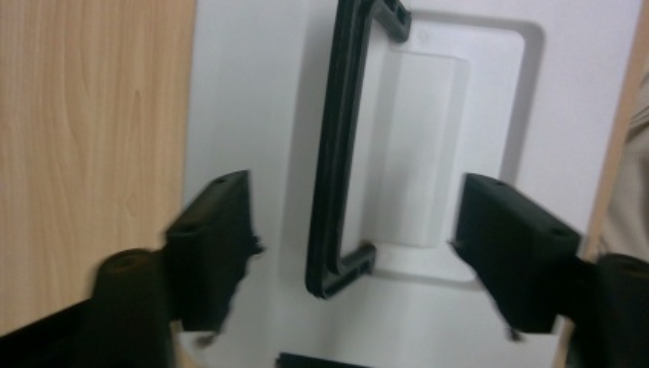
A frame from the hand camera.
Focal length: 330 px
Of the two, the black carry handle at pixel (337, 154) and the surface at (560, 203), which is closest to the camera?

The black carry handle at pixel (337, 154)

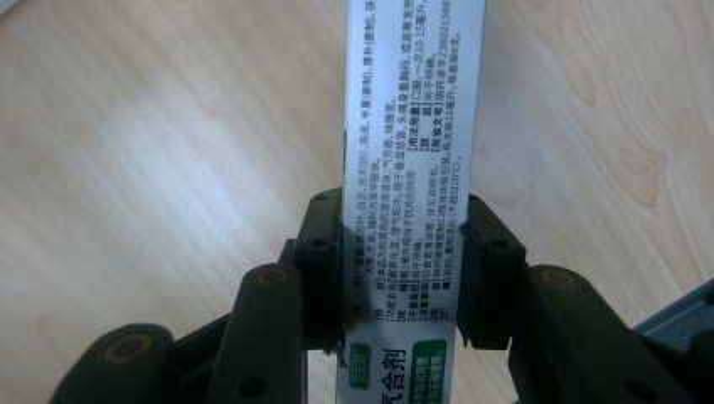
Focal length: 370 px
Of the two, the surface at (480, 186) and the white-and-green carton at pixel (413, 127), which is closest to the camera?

The white-and-green carton at pixel (413, 127)

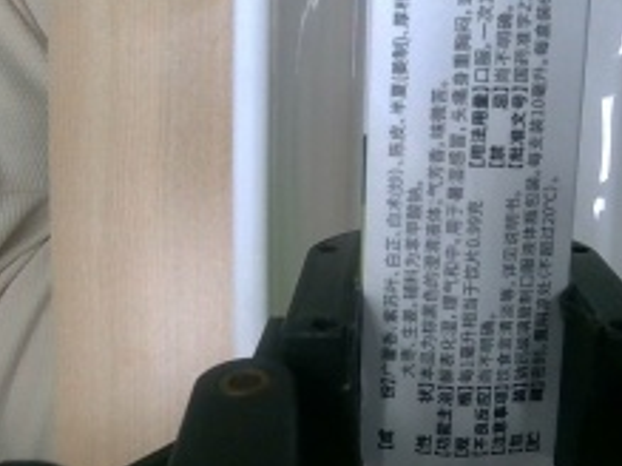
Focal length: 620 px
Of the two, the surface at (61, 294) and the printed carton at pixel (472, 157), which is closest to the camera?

The printed carton at pixel (472, 157)

